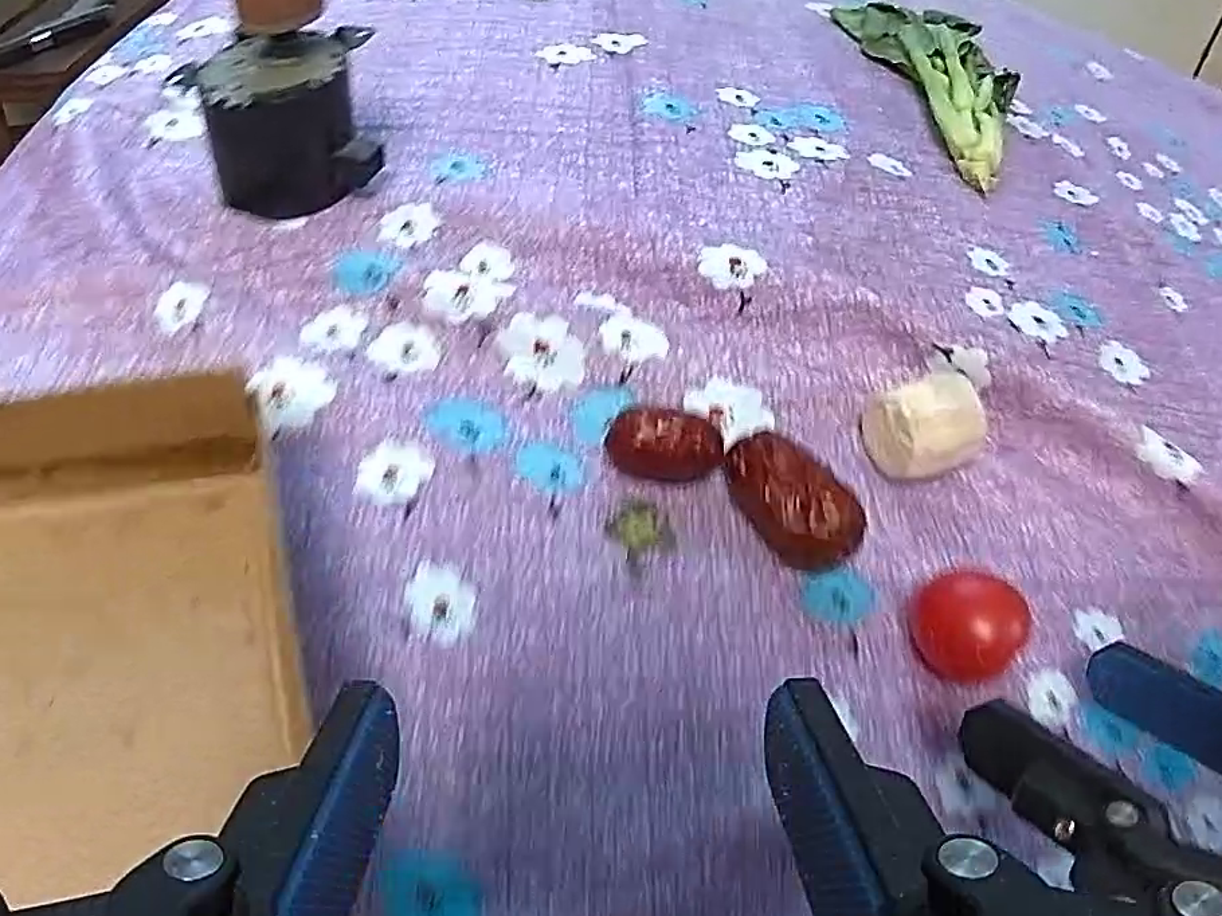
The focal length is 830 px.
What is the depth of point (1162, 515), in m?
0.236
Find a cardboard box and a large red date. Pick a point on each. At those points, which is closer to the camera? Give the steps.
Cardboard box: pixel (4, 635), depth ~ 17.5 cm
Large red date: pixel (810, 520), depth ~ 20.6 cm
Depths: 17.5 < 20.6
Answer: cardboard box
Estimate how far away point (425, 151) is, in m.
0.310
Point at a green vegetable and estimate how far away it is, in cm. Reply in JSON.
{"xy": [937, 47], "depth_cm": 39.0}
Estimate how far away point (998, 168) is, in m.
0.339
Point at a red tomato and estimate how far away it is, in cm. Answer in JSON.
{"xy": [967, 618], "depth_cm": 18.9}
